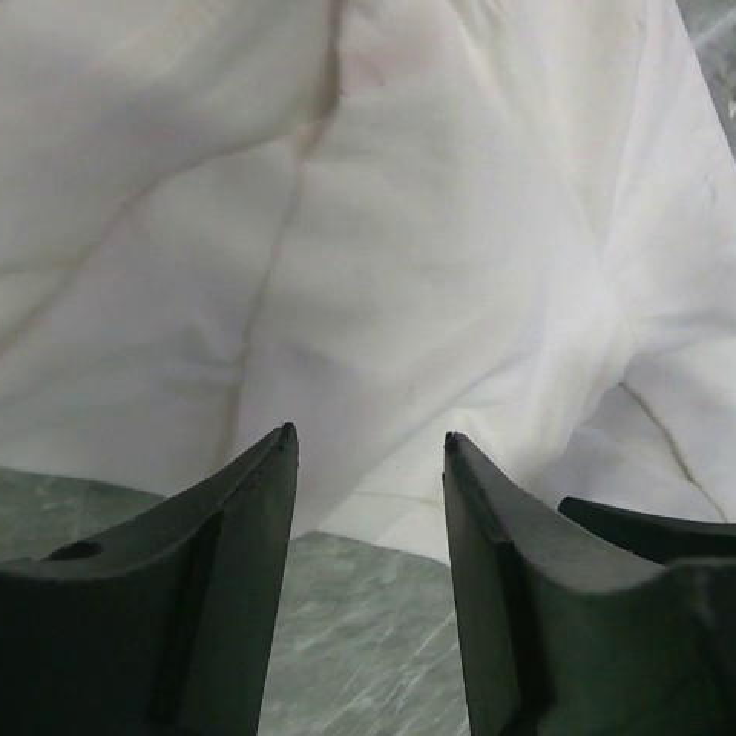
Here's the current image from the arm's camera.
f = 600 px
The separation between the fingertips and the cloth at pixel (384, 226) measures 3.6 inches.
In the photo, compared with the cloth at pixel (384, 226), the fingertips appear lower.
